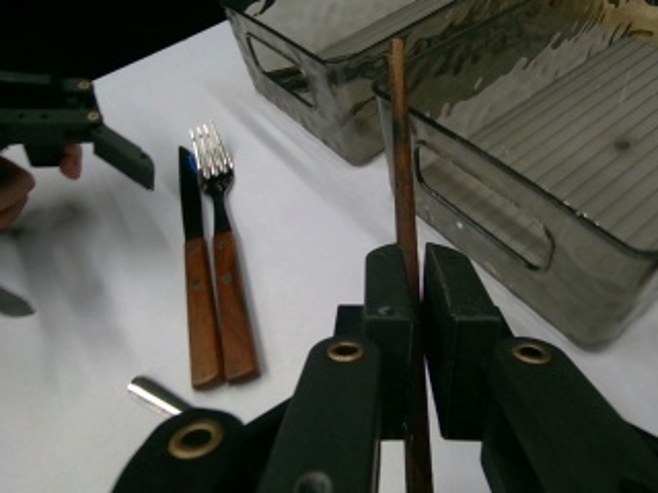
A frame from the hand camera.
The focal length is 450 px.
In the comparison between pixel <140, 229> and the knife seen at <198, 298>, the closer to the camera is the knife seen at <198, 298>.
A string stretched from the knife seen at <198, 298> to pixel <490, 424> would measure 20.7 centimeters.
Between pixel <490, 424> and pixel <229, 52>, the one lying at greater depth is pixel <229, 52>.
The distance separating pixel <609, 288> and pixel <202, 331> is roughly 18.9 centimeters.
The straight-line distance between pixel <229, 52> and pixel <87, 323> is 29.4 centimeters.
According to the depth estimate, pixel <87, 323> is 27.2 centimeters from the camera.
